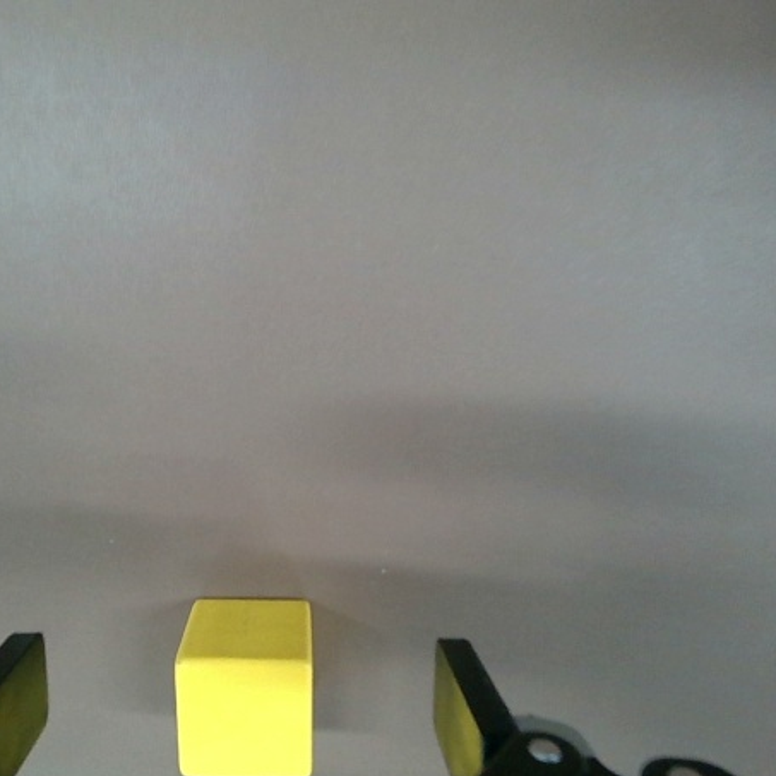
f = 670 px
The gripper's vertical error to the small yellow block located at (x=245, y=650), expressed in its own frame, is 3.6 cm down.
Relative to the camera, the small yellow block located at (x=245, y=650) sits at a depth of 24.4 cm.
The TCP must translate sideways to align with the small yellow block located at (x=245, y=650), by 0.5 cm left.
